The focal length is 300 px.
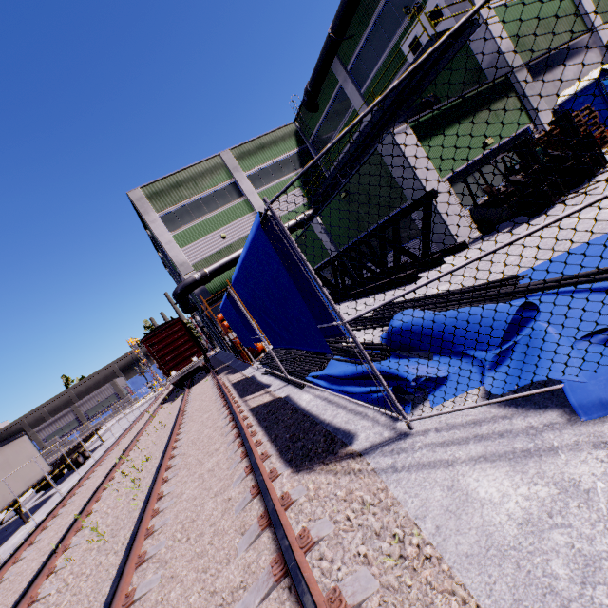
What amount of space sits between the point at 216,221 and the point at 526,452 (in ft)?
83.8

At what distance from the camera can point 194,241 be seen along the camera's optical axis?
79.7 ft

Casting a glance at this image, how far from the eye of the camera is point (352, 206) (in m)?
15.6

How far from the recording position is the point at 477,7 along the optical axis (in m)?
2.11

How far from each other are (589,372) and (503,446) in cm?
96

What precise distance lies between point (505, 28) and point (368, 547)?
2116cm

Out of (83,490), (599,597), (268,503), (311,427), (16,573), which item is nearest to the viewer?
(599,597)

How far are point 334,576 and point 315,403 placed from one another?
3.77m

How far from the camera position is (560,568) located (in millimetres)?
1778

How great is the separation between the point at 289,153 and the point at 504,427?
29.3 metres

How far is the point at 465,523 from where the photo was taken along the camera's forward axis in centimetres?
232

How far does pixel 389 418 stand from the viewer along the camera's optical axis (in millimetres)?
4172

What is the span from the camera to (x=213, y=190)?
25281 mm

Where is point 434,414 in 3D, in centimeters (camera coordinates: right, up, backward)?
(146, -123, -339)

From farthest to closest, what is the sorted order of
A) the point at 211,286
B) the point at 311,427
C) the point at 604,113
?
the point at 211,286 > the point at 604,113 > the point at 311,427

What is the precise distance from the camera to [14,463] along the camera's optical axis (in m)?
15.8

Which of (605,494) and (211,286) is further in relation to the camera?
(211,286)

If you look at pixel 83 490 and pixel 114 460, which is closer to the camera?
pixel 83 490

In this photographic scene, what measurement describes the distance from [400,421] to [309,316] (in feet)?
5.98

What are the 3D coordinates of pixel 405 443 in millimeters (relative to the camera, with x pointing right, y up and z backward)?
(1178, -1621, -3541)

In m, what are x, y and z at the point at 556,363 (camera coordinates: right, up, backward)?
(2.37, -0.56, -2.86)

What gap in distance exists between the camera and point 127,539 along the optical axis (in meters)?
5.14

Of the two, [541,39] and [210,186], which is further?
[210,186]
